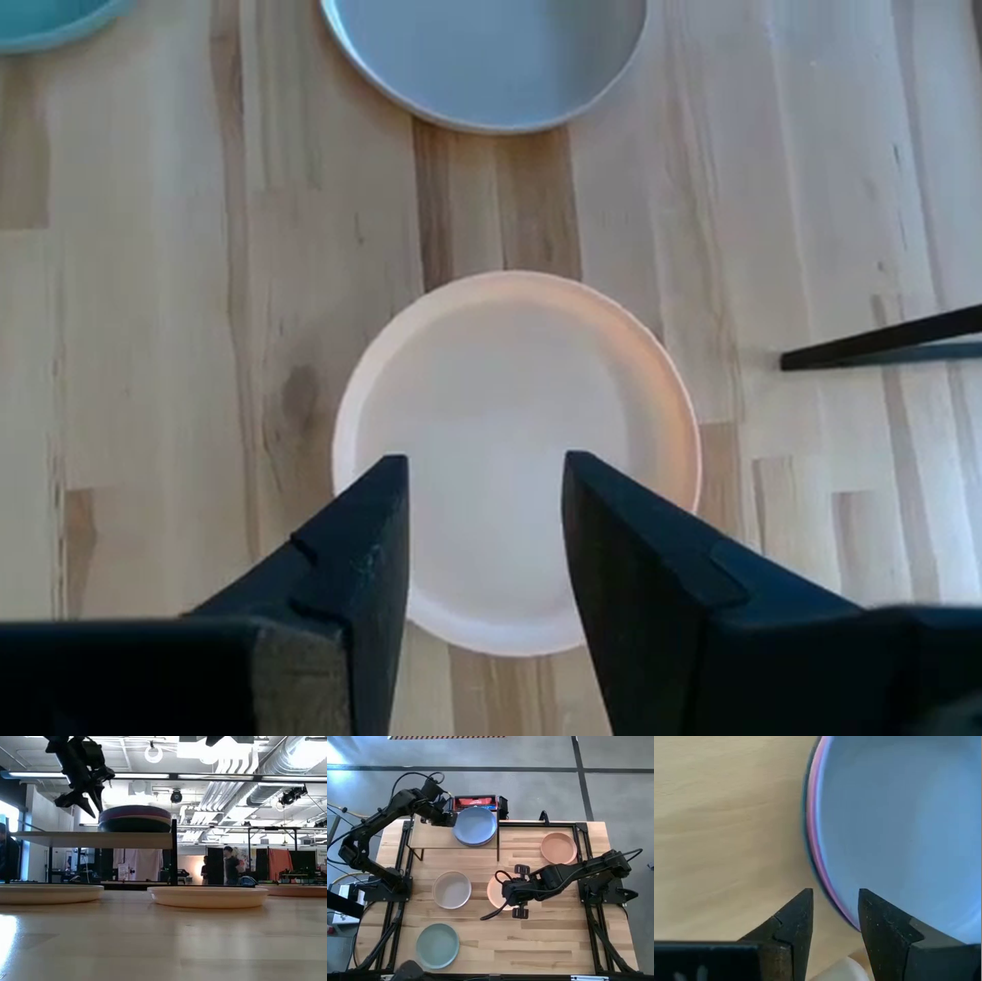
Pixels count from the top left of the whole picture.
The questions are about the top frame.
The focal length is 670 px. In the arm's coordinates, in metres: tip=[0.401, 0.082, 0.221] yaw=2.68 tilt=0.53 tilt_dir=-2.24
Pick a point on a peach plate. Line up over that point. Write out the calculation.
Peach plate: pixel (516, 443)
Going straight down, the gripper lands at: (394, 476)
Gap right in the picture ≈ 0.063 m
Gap up in the picture ≈ 0.018 m
Picture right, in the arm's axes = (cos(yaw), sin(yaw)) = (cos(2.68), sin(2.68)) = (-0.895, 0.445)
Picture up, in the arm's axes = (-sin(yaw), cos(yaw)) = (-0.445, -0.895)
Move = gap right * picture right + gap up * picture up = 0.063 * (-0.895, 0.445) + 0.018 * (-0.445, -0.895) = (-0.064, 0.012) m
Target = tip + move = (0.401, 0.082) + (-0.064, 0.012) = (0.337, 0.094) m
Length of the move = sqrt((-0.064)^2 + 0.012^2) = 0.065 m
Lined up before moving (within 0.02 m)? 0.065 >= 0.02, so no
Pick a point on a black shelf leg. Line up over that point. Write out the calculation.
Black shelf leg: pixel (927, 326)
Going straight down, the gripper lands at: (394, 476)
Gap right in the picture ≈ 0.218 m
Gap up in the picture ≈ 0.065 m
Picture right, in the arm's axes = (cos(yaw), sin(yaw)) = (cos(2.68), sin(2.68)) = (-0.895, 0.445)
Picture up, in the arm's axes = (-sin(yaw), cos(yaw)) = (-0.445, -0.895)
Move = gap right * picture right + gap up * picture up = 0.218 * (-0.895, 0.445) + 0.065 * (-0.445, -0.895) = (-0.224, 0.039) m
Target = tip + move = (0.401, 0.082) + (-0.224, 0.039) = (0.177, 0.121) m
Length of the move = sqrt((-0.224)^2 + 0.039^2) = 0.227 m
Lined up before moving (within 0.02 m)? 0.227 >= 0.02, so no
